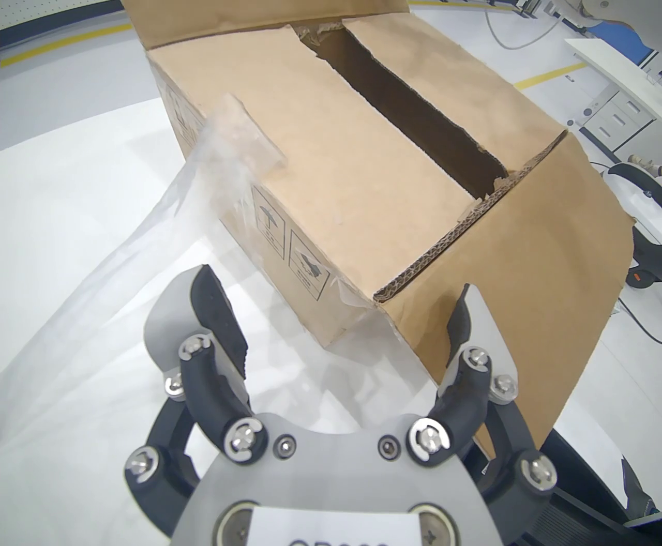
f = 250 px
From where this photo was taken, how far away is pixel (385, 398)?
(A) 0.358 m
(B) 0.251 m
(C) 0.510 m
(B)
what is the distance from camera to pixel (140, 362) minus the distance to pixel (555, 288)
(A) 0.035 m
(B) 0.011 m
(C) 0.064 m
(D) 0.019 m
(C)
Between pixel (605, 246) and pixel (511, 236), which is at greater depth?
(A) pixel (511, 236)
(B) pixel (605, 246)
(B)
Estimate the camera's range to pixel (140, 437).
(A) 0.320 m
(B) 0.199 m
(B)
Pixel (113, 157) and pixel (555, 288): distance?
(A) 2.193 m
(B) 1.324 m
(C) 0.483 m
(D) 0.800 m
(C)
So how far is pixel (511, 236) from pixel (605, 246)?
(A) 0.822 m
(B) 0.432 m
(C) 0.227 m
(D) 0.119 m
(D)
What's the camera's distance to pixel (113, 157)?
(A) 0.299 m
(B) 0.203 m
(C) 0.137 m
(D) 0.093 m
(A)
